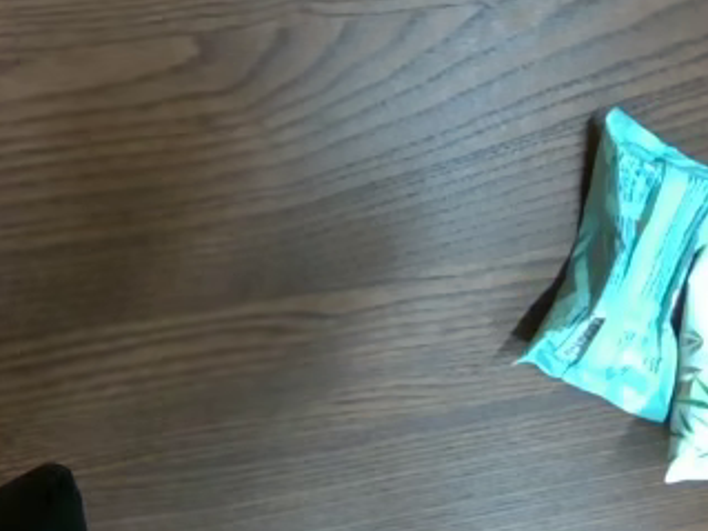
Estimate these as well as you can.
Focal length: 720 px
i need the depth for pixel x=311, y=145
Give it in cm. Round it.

Depth: 34 centimeters.

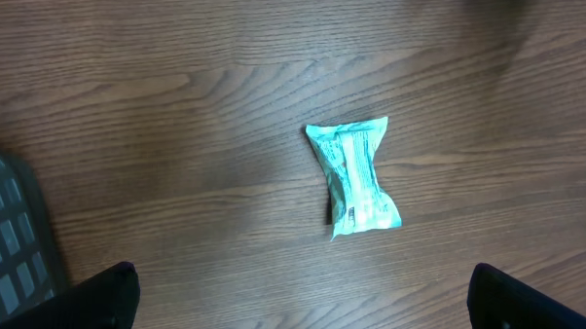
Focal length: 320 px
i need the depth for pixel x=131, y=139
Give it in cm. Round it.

Depth: 32 centimeters.

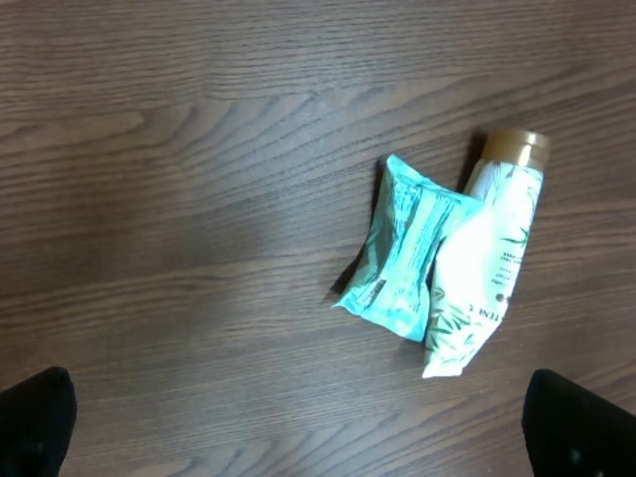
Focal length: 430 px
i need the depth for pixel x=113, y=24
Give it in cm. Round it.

Depth: 30 centimeters.

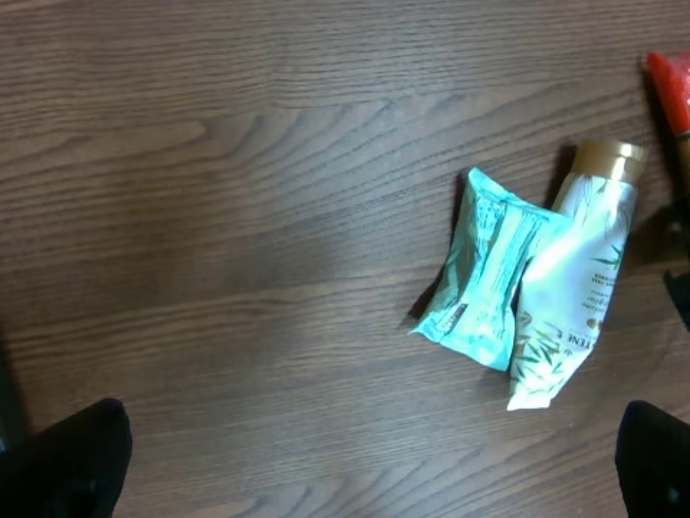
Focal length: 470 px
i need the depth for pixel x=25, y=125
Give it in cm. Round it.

Depth: 31 centimeters.

